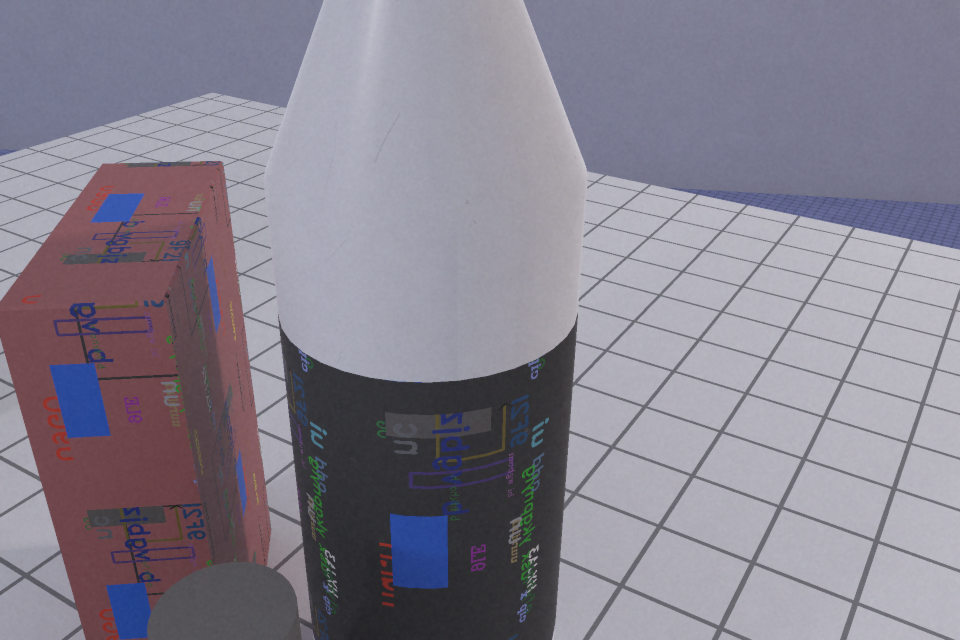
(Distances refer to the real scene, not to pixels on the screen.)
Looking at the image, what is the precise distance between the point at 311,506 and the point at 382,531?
25 mm

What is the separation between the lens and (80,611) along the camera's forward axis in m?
0.26

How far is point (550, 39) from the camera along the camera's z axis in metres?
3.03

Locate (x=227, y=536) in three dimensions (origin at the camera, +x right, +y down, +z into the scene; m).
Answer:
(-0.077, 0.066, 0.277)

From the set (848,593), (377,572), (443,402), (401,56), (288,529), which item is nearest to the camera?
(401,56)

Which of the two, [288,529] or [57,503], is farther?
[288,529]

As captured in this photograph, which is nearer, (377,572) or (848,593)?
(377,572)

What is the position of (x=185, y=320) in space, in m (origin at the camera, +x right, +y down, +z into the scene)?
(-0.075, 0.000, 0.232)

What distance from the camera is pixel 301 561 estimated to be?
1.183ft

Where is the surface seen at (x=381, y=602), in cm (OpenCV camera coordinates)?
(-2.5, 7.3, 23.6)

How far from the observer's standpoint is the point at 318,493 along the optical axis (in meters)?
0.23

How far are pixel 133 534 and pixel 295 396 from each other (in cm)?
6.5

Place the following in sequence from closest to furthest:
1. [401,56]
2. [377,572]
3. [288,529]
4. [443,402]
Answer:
[401,56] < [443,402] < [377,572] < [288,529]

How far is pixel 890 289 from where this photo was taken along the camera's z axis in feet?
1.88

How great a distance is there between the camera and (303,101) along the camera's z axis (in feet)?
0.63

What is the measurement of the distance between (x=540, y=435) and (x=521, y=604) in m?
0.05

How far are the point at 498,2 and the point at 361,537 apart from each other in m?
0.13

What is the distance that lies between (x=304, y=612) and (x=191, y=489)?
0.387 ft

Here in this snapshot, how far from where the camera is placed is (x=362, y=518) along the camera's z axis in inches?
8.82

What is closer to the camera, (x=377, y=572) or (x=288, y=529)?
(x=377, y=572)

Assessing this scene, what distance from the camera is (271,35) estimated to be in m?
3.15

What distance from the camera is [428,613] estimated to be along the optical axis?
0.23m

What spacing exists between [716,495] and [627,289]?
0.20 meters
